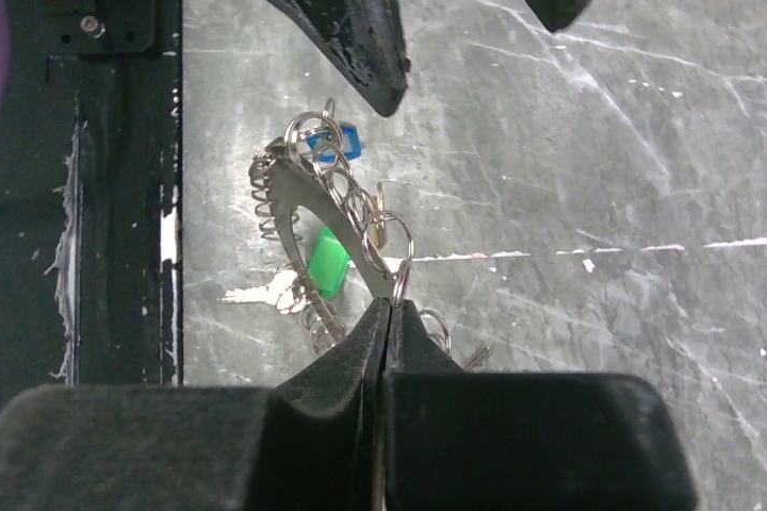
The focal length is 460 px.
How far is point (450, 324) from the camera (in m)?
0.286
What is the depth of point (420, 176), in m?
0.294
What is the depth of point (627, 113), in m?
0.299
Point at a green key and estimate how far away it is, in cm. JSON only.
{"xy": [329, 260], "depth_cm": 27.7}
